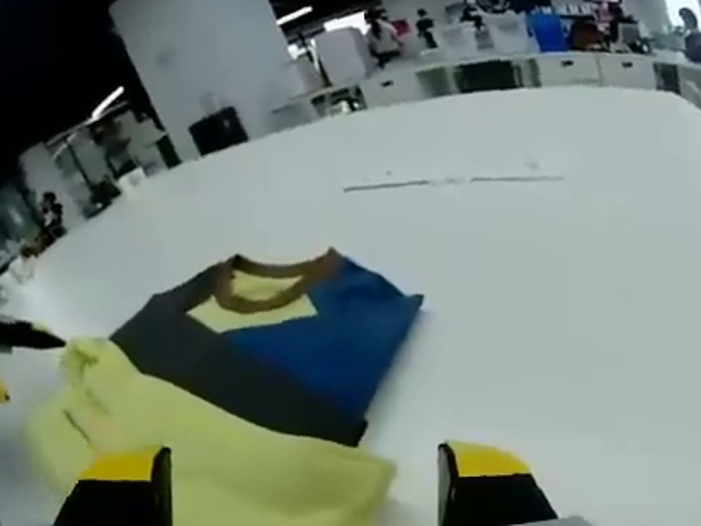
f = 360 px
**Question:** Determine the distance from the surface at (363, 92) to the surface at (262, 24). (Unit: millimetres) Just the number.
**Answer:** 1494

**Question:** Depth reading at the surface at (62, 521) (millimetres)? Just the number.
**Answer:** 47

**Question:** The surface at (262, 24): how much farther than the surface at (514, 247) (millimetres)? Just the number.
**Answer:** 2477

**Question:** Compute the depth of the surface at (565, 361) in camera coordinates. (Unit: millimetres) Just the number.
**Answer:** 177

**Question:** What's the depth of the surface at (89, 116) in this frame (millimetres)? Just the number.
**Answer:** 4414

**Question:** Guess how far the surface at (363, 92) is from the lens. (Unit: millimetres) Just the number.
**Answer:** 2215

